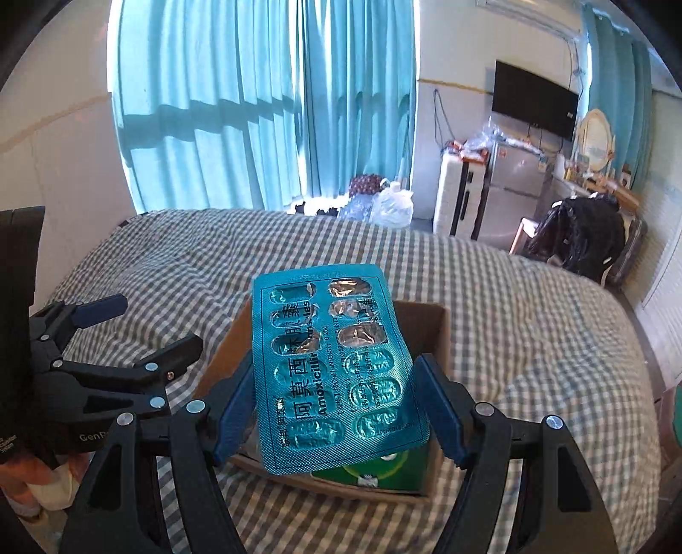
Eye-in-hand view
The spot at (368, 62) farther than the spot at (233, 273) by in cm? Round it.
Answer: 101 centimeters
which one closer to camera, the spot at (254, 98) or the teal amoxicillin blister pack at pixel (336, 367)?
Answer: the teal amoxicillin blister pack at pixel (336, 367)
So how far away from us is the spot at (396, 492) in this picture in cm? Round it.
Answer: 15 centimeters
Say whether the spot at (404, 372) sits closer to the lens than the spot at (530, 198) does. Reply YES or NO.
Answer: YES
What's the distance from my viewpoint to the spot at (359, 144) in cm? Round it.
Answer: 198 centimeters
